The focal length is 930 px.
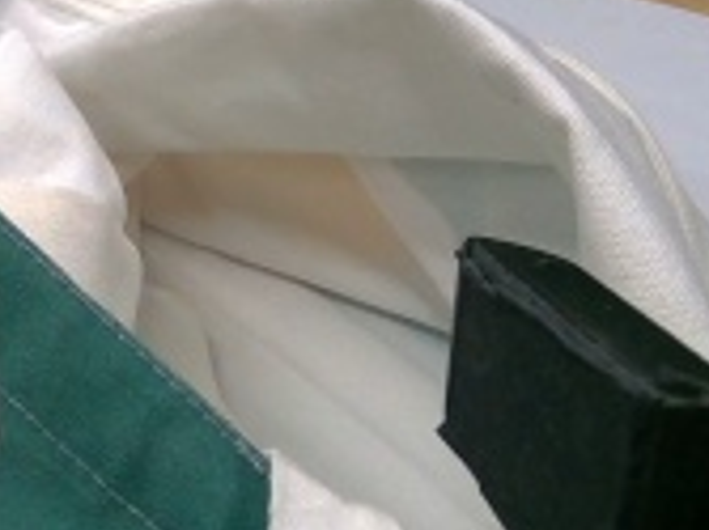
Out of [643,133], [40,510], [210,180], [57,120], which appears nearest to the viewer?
[40,510]

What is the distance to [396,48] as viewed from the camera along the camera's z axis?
0.665 feet

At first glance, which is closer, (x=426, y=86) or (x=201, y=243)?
(x=426, y=86)

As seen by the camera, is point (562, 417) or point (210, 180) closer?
point (562, 417)

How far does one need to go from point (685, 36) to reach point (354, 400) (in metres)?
0.281

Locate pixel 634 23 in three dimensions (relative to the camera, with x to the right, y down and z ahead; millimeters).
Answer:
(131, -118, 485)

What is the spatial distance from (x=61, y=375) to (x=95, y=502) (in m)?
0.024

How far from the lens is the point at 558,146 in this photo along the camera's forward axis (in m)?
0.172

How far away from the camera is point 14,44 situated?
24.1cm

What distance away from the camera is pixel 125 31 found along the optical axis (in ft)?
0.783

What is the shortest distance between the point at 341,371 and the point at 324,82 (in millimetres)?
107

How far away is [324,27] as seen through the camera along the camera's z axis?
0.208 meters

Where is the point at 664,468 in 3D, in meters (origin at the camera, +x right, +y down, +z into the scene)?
(0.022, 0.015, 0.074)

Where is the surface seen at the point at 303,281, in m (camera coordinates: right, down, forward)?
(-0.019, 0.006, 0.328)

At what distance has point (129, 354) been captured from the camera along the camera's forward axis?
0.166 m

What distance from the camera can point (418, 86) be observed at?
211 millimetres

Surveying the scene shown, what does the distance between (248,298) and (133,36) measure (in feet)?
0.374

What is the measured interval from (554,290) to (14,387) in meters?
0.108

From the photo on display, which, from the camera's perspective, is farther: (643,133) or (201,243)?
(201,243)

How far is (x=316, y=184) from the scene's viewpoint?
0.996 ft

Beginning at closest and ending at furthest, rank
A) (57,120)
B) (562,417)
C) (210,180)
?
(562,417), (57,120), (210,180)

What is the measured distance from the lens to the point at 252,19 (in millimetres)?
217
